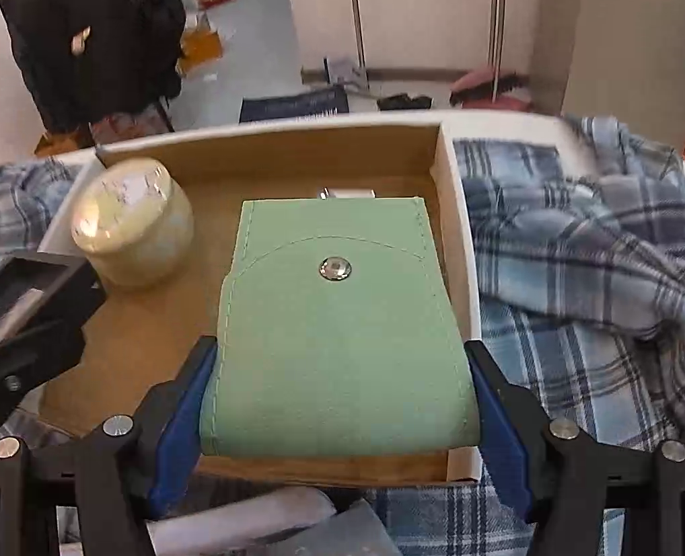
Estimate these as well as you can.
### How far away from the viewer does pixel (392, 45) sit?
The depth is 140.7 centimetres.

### Need depth of pixel (197, 364) from the camera.
Its depth is about 10.0 centimetres.

### How far is pixel (471, 501) from where the picture was taken?
Its depth is about 15.7 centimetres.

